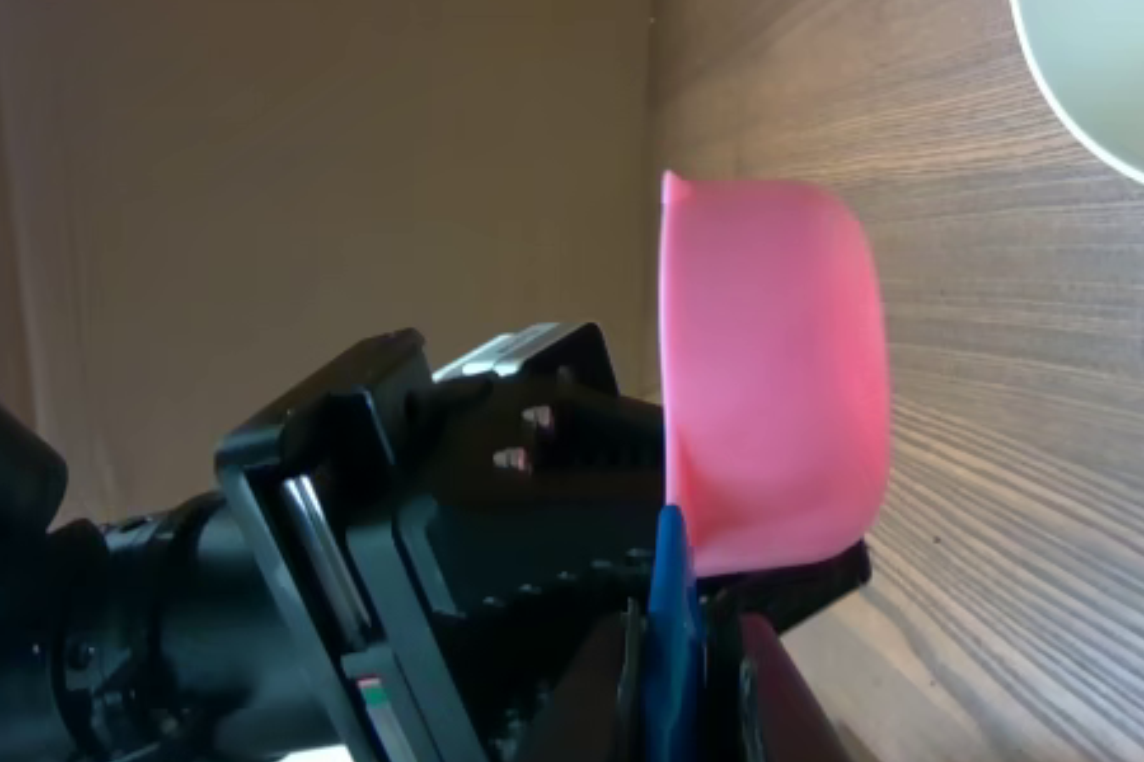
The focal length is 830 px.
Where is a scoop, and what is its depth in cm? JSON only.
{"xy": [766, 280], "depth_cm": 12.6}
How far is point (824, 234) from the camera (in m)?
0.133
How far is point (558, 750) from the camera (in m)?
0.062
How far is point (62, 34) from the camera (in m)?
0.724
